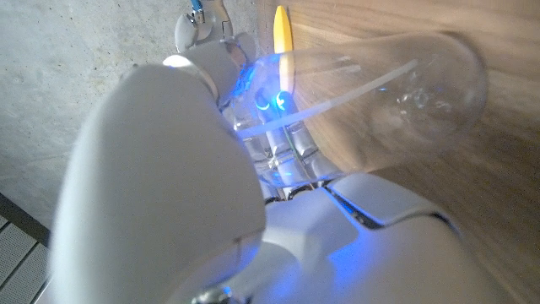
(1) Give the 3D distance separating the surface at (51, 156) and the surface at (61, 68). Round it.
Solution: about 18 in
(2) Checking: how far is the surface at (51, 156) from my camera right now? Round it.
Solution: about 39 in
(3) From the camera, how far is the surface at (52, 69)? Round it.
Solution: about 33 in
